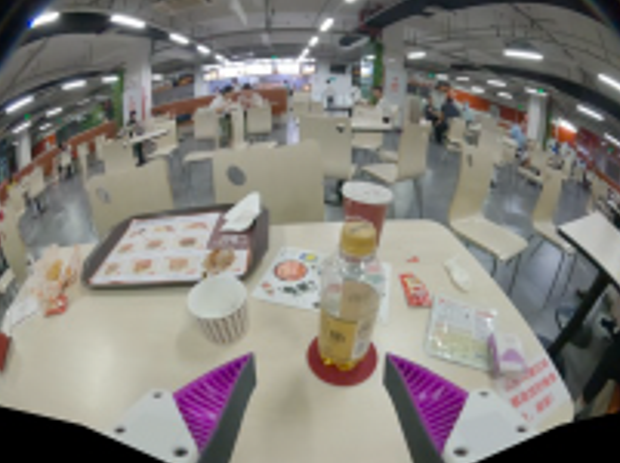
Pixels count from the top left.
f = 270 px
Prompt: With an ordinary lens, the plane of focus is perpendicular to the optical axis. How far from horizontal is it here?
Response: 60 degrees.

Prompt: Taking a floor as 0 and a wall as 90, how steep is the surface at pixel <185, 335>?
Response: 0 degrees.

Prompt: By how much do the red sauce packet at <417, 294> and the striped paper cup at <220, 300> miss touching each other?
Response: 24 cm.

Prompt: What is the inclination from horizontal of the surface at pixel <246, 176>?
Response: 77 degrees.

